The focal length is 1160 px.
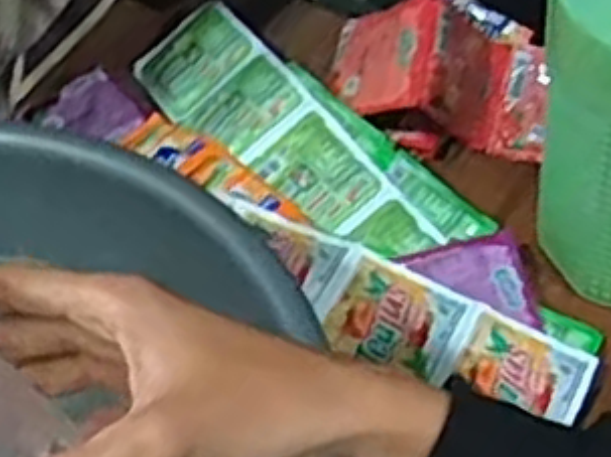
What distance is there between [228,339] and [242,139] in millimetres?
325

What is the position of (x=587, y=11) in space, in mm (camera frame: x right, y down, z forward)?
(121, -94, 488)

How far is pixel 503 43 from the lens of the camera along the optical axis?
709mm

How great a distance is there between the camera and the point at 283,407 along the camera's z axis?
13.88 inches

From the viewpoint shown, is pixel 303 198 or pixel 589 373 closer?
pixel 589 373

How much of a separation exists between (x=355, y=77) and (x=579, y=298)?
7.22 inches

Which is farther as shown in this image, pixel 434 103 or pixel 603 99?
pixel 434 103

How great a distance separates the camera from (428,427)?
0.364 metres

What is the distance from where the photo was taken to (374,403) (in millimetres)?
360

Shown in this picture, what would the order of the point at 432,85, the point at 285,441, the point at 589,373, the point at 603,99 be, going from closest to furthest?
the point at 285,441, the point at 603,99, the point at 589,373, the point at 432,85

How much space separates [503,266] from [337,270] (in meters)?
0.091

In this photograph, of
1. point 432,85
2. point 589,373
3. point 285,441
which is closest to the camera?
point 285,441

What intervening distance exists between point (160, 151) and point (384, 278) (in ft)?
0.567

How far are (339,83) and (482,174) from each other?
0.105 metres

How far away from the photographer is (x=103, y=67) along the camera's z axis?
75.9cm

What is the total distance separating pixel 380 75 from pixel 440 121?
0.147ft

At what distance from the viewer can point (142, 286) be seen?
14.73 inches

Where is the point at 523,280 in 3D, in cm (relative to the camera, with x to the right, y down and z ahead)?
(11.8, 2.9, 62.2)

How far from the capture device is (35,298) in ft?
1.243

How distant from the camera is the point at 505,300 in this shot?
2.011ft

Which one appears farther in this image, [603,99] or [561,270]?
[561,270]

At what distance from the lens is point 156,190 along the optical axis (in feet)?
1.654

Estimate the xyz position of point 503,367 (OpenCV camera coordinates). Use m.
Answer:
(0.102, 0.072, 0.589)
